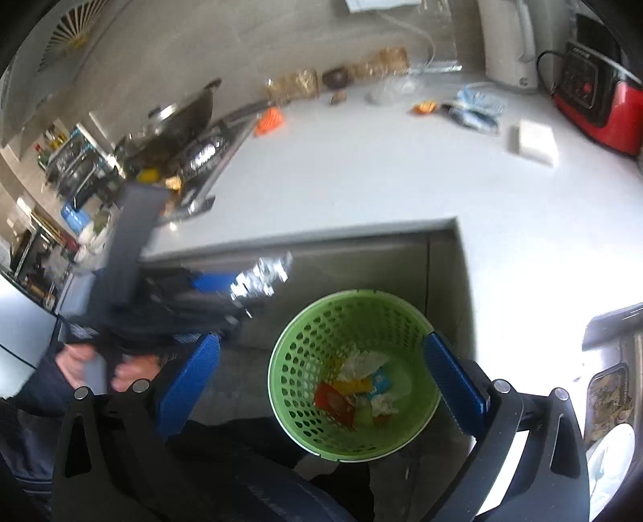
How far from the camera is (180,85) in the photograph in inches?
23.59

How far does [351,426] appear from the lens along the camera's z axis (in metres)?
0.440

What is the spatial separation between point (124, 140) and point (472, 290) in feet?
2.015

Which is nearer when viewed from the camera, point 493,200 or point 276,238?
point 493,200

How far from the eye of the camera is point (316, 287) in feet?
1.396

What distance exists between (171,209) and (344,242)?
1.306 feet

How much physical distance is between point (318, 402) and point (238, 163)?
0.524 metres

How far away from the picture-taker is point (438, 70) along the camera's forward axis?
0.478 m

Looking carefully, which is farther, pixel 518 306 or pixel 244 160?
pixel 244 160

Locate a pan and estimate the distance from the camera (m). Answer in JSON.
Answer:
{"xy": [181, 117], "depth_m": 0.427}

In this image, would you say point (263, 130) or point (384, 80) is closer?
point (384, 80)

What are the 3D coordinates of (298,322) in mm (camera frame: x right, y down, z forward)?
(-36, 95, 395)

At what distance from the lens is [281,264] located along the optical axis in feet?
0.799

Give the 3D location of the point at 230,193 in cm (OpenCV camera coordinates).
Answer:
(-16.2, -12.5, 40.7)

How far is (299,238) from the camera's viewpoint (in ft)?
0.980

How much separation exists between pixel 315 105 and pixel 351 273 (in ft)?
1.521

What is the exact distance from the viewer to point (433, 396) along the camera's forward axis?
28.5 centimetres

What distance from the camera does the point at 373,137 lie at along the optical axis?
0.354 m
